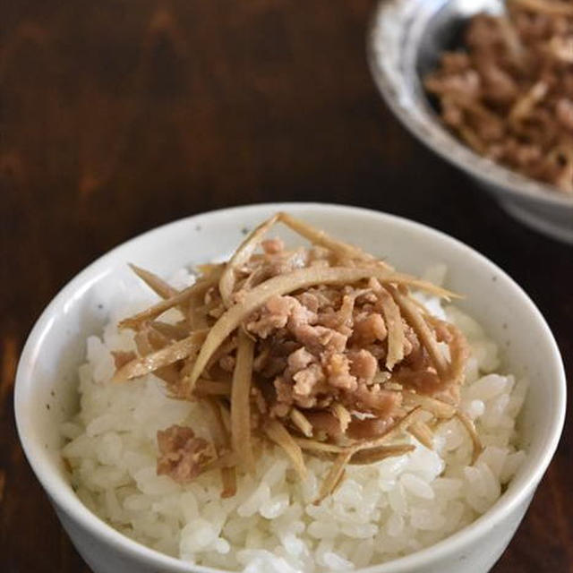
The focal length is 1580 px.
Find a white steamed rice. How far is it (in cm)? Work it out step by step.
Position in the image: (277, 491)
Edge pixels: (72, 469), (509, 476)
Size in pixels = sqrt((509 - 72)**2 + (476 - 469)**2) = 437 px
Physical size ~ 9.3 cm
Distance from the camera = focal length * physical size / size in pixels = 1580 * 9.3 / 437 = 33.6 cm
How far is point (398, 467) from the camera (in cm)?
33.6
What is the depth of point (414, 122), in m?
0.434
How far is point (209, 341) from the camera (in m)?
0.327
